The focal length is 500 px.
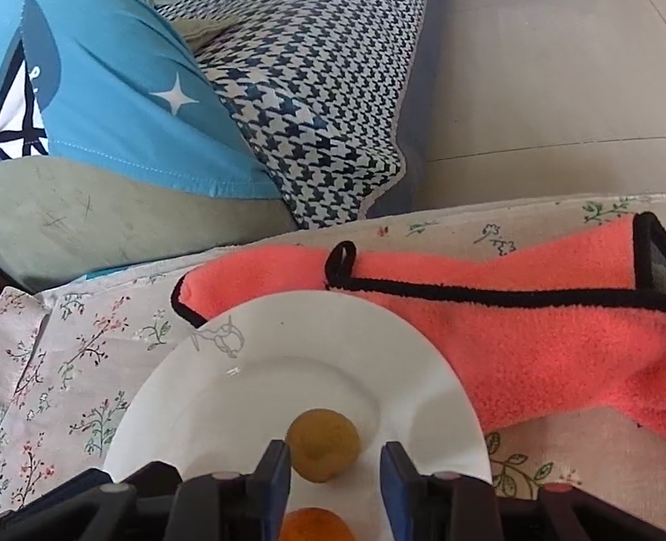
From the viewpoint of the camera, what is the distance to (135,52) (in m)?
0.267

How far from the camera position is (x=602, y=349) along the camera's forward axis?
0.148 meters

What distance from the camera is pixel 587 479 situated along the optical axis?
0.531ft

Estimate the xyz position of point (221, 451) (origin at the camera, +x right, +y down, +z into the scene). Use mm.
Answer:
(-54, 86, 228)

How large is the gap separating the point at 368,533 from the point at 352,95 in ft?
1.430

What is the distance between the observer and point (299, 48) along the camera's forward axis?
0.462 meters

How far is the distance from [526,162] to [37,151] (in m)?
0.669

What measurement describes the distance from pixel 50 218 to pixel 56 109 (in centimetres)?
13.0

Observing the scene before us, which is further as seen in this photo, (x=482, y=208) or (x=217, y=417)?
(x=482, y=208)

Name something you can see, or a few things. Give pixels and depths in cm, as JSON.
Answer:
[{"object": "brownish-yellow fruit", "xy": [322, 436], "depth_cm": 19.0}, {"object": "pink towel", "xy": [611, 340], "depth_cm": 14.7}]

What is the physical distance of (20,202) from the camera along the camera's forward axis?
0.366 m

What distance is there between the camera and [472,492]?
0.277 ft

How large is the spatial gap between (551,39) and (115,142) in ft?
3.168

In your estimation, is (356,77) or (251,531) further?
(356,77)

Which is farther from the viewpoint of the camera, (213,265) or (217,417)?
(213,265)

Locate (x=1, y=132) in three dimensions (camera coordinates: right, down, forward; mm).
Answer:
(-236, -107, 300)

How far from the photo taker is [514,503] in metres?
0.084

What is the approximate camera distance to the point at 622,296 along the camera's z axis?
0.479ft
